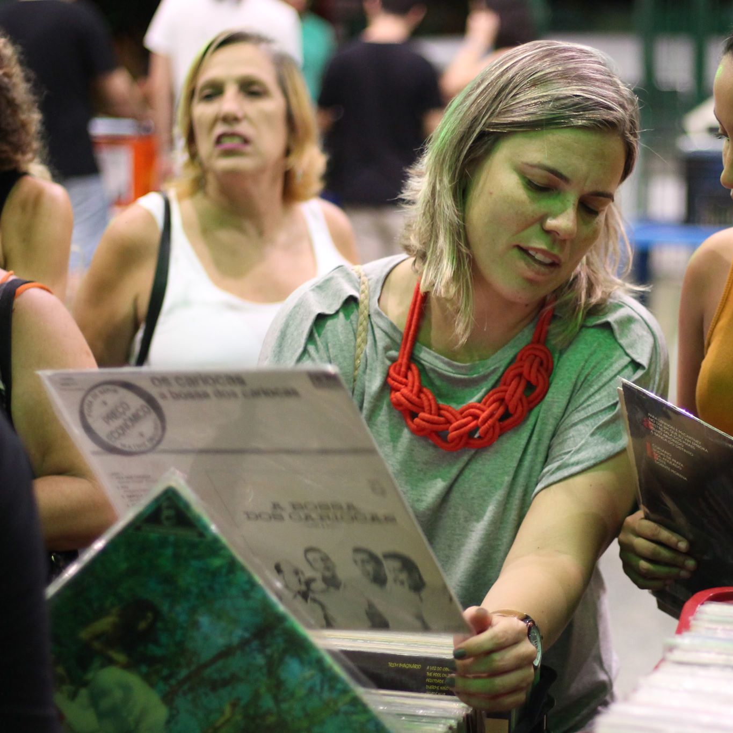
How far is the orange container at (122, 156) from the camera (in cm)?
982.5
